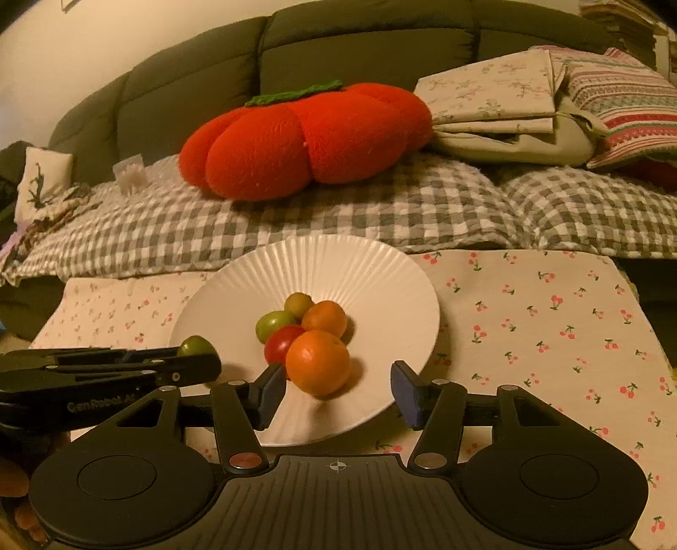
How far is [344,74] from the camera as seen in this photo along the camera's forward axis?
2.175ft

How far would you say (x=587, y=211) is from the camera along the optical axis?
28.6cm

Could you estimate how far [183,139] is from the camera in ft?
2.593

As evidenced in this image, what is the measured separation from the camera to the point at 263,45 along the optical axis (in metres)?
0.690

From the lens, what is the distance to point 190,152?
0.356 metres

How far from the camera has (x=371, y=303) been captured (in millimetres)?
265

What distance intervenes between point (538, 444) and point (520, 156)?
18.34 inches

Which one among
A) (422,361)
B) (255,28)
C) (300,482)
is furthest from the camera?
(255,28)

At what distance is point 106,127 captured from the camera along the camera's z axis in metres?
0.817

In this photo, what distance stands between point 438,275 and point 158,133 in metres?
0.978

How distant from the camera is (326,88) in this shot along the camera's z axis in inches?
14.37

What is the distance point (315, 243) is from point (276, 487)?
278 millimetres

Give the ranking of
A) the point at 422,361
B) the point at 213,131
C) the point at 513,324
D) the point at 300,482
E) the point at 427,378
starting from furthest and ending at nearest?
the point at 213,131
the point at 513,324
the point at 427,378
the point at 422,361
the point at 300,482

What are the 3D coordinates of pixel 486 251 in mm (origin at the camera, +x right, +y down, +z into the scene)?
(146, -41, 288)

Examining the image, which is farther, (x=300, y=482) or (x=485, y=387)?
(x=485, y=387)

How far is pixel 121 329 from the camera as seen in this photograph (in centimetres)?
31.8

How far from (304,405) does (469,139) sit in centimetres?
44.1

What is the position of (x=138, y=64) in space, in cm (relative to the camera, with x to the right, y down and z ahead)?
(-78.2, -89.3, 79.7)

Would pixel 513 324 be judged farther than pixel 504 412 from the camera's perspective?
Yes

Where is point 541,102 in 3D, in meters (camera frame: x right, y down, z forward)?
(0.298, -0.282, 0.333)

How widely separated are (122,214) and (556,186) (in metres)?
0.663

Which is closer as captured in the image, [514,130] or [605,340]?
[605,340]

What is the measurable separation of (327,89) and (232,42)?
0.652 metres
